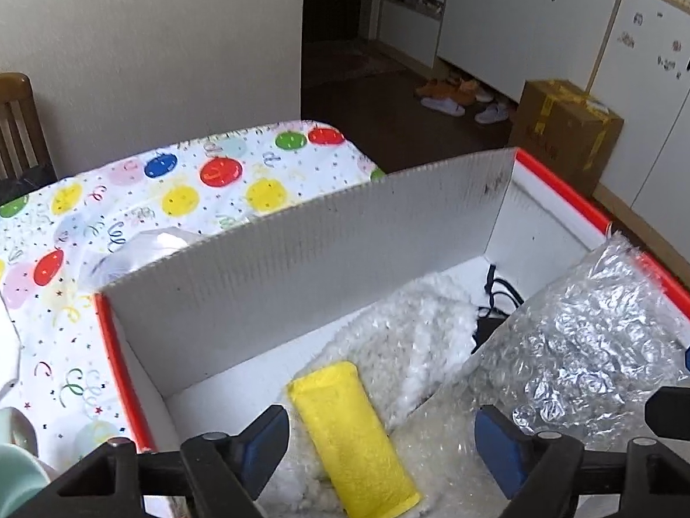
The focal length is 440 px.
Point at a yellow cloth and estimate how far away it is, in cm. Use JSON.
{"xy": [372, 482], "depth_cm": 21.1}
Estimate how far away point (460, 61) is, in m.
2.073
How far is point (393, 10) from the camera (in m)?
2.307
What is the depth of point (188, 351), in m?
0.233
